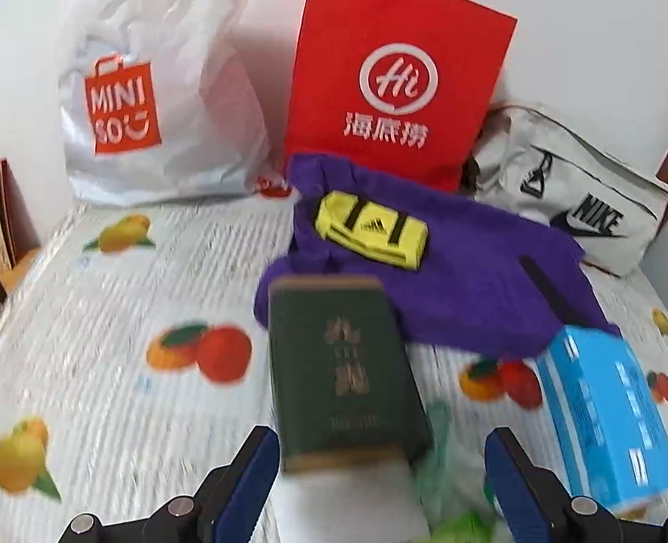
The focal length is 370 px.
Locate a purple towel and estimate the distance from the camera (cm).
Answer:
(465, 276), 36.2 cm

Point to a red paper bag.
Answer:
[394, 79]

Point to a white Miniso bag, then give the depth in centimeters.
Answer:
[149,79], 26.7 centimeters

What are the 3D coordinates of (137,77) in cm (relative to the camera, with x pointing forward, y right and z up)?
(26.3, -18.0, 18.1)

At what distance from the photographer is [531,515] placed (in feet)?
0.201

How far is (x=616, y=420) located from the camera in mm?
189

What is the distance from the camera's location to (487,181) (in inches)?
18.44

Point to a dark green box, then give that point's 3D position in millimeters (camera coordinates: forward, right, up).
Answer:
(343,365), at (193, 5, -50)

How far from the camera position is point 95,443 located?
0.189 meters

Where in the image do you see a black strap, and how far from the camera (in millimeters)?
(549,287), 377 millimeters

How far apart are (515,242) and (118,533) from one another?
1.560 ft

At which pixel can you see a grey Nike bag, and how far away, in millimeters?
[574,192], 403 millimeters

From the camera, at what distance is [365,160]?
0.434 metres

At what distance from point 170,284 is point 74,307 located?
98 millimetres

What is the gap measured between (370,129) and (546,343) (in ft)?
0.985

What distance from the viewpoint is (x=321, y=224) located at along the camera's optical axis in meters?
0.349

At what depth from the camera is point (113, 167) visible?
13.02 inches

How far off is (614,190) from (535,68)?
0.730 ft

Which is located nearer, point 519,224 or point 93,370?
point 93,370

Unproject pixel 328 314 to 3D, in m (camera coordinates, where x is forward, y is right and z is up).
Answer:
(0.219, -0.003, -0.026)

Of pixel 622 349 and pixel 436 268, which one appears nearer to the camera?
pixel 622 349

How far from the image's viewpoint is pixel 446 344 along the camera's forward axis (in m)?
0.289

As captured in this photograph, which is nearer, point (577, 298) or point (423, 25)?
point (423, 25)
